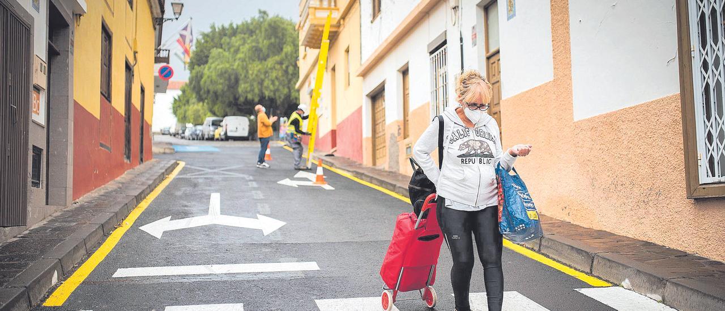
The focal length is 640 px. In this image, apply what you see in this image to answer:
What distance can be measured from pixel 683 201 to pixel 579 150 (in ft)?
6.50

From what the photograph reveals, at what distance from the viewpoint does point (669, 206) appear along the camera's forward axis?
6.29 m

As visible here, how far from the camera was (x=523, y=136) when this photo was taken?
9609 mm

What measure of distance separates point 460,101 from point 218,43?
167 feet

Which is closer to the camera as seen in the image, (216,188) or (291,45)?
(216,188)

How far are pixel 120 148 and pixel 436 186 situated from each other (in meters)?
10.9

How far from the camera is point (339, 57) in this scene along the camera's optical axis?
1022 inches

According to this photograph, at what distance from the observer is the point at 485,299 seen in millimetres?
5020

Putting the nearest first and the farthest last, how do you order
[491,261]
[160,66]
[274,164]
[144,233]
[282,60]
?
[491,261] → [144,233] → [274,164] → [160,66] → [282,60]

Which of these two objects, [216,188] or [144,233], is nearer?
[144,233]

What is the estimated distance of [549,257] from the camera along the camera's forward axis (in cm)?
669

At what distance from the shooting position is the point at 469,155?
161 inches

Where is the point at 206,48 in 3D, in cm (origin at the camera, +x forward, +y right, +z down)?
(5244, -1277, -874)

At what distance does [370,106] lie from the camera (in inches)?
816

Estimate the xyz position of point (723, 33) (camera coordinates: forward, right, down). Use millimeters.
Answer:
(5648, 3179, -1076)

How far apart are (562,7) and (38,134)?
690cm

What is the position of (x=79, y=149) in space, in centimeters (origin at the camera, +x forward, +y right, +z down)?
(973, -431, -9)

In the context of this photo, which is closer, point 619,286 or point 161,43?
point 619,286

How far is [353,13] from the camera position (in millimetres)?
22828

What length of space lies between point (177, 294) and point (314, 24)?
71.7ft

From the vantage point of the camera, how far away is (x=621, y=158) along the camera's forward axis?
23.2 feet

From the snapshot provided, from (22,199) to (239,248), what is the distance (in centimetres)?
221

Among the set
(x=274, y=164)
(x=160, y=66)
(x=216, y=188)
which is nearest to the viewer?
(x=216, y=188)
